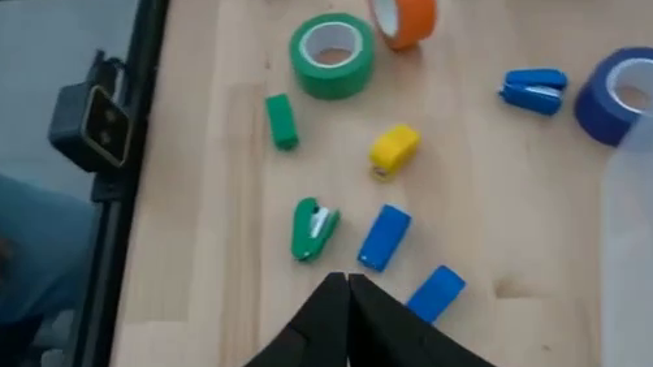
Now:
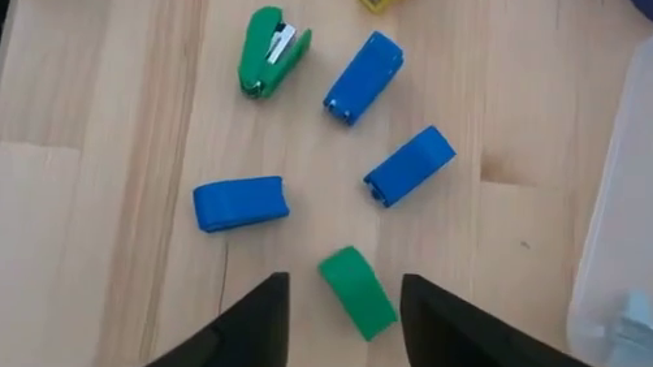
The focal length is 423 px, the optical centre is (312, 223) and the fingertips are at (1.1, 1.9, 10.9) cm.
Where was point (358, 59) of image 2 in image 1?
[376, 226]
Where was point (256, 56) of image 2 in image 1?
[302, 235]
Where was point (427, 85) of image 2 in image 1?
[435, 230]
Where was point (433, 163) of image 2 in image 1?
[450, 294]
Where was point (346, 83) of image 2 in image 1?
[370, 244]
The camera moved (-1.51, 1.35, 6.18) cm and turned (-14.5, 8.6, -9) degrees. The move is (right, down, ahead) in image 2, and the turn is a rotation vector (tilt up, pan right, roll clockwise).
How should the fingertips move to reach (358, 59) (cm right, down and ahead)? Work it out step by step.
Match in image 1: (376, 226)
Lens distortion: small
Corrected for the turn = (376, 226) rotated by (14.5, -8.6, 9) degrees = (320, 123)
Shift in y = 123 - 59 = 64 px
Pixels from centre = 123 - 223 = -100 px
Depth = (focal length * move down - pixels from centre * move ahead) / shift = (423 * 1.35 - (-100) * 6.18) / 64 = (571.05 - (-618)) / 64 = 1189.05 / 64 = 18.6 cm
Right of the camera = (x - centre x) * depth / focal length = (358 - 312) * 18.6 / 423 = 2.0 cm
Down from the camera = (y - centre y) * depth / focal length = (59 - 223) * 18.6 / 423 = -7.2 cm
From the fingertips = (right, down, depth) - fingertips = (2.0, -7.2, 18.6) - (1.1, 1.9, 10.9) = (0.9, -9.1, 7.7) cm
Between the fingers? no
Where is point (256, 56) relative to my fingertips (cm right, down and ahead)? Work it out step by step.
Match in image 1: (302, 235)
Lens distortion: small
Corrected for the turn = (302, 235) rotated by (14.5, -8.6, 9) degrees = (243, 119)
Shift in y = 119 - 56 = 63 px
Pixels from centre = 119 - 223 = -104 px
Depth = (focal length * move down - pixels from centre * move ahead) / shift = (423 * 1.35 - (-104) * 6.18) / 63 = (571.05 - (-642.72)) / 63 = 1213.77 / 63 = 19.3 cm
Right of the camera = (x - centre x) * depth / focal length = (256 - 312) * 19.3 / 423 = -2.6 cm
Down from the camera = (y - centre y) * depth / focal length = (56 - 223) * 19.3 / 423 = -7.6 cm
From the fingertips = (right, down, depth) - fingertips = (-2.6, -7.6, 19.3) - (1.1, 1.9, 10.9) = (-3.7, -9.5, 8.4) cm
Between the fingers? no
